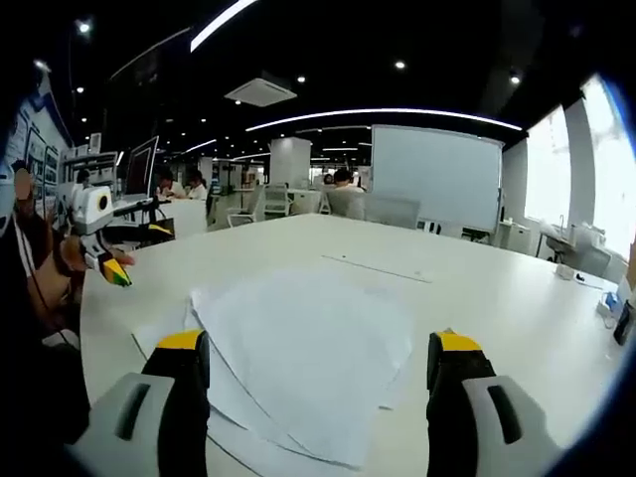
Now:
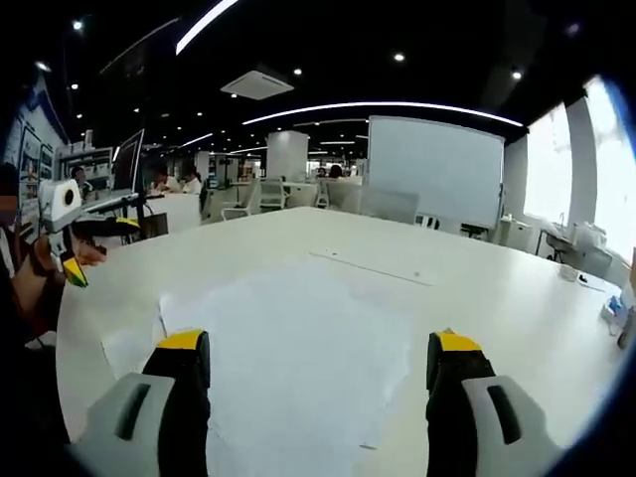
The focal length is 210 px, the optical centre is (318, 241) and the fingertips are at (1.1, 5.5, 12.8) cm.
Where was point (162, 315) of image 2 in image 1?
[195, 309]
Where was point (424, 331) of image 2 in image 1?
[425, 330]
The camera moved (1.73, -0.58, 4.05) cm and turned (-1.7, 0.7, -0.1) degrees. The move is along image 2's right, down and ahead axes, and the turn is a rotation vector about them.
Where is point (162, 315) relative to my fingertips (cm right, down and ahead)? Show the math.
In image 1: (195, 309)
Lens distortion: too large to triangulate
Depth ≈ 20.7 cm
Right of the camera ≈ -20.6 cm
Down from the camera ≈ 9.8 cm
From the fingertips = (right, down, depth) − fingertips = (-20.6, 9.8, 20.7) − (1.1, 5.5, 12.8) = (-21.7, 4.3, 7.9) cm
Is that point where the fingertips would close? no
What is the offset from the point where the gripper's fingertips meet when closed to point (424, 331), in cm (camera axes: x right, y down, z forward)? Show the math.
In image 1: (425, 330)
Lens distortion: too large to triangulate
Depth ≈ 23.9 cm
Right of the camera ≈ 14.5 cm
Down from the camera ≈ 12.2 cm
From the fingertips = (right, down, depth) − fingertips = (14.5, 12.2, 23.9) − (1.1, 5.5, 12.8) = (13.4, 6.7, 11.1) cm
Is that point where the fingertips would close? no
